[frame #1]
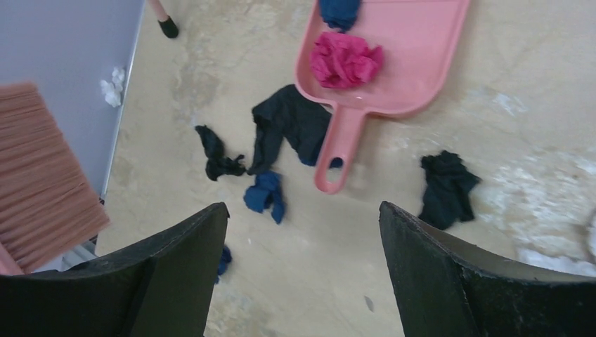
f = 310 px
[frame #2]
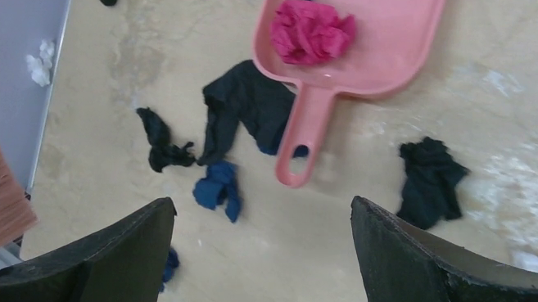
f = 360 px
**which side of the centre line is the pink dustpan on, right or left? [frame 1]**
Right.

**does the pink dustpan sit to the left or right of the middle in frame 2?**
Right.

